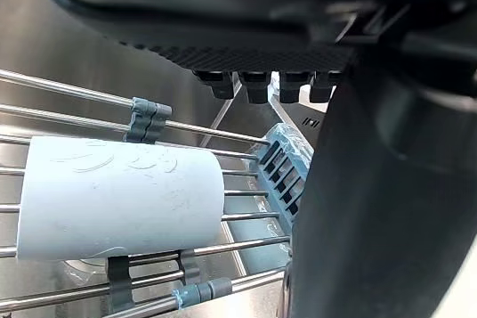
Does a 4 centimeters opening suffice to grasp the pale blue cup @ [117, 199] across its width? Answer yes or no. no
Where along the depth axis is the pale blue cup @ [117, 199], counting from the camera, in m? 0.172
